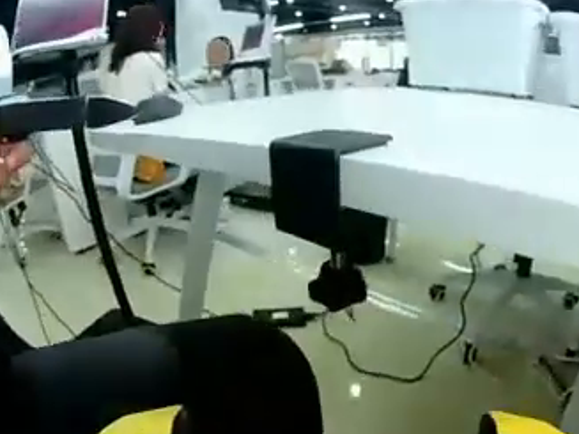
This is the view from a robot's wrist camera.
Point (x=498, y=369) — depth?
It's 91.1 centimeters away.
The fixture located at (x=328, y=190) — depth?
It's 18.4 centimeters away.
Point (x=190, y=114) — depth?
It's 54.4 centimeters away.
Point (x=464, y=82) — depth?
It's 91.5 centimeters away.
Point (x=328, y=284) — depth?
It's 23.7 centimeters away.
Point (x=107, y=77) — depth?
It's 169.5 centimeters away.
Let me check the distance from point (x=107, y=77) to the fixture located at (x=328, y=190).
~194.4 centimeters
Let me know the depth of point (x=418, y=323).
It's 117.0 centimeters away.
